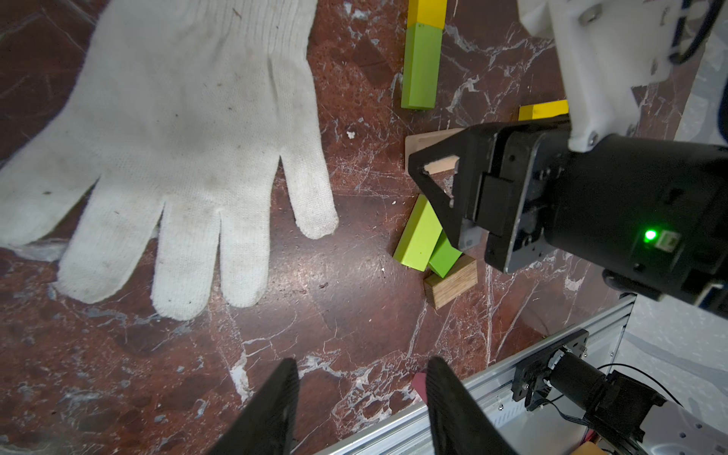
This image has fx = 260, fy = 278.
Prompt: I'm trying to aim at the white knitted glove — tell me the sideways and up/down shift. Report lengths in cm.
Response: 9.4 to the left; 7.7 up

Prompt: What's the lateral misalignment of the plain wood block at (446, 288) relative to the jaws, in cm?
Response: 8.5 to the right

Prompt: How far is it, along the gripper's heading, from the fingertips to the white knitted glove, in cm? Just the number.
Response: 8.4

Prompt: What forward advance puts the fingertips level with the plain wood block at (446, 288), in cm? Just the number.
Response: 14.1

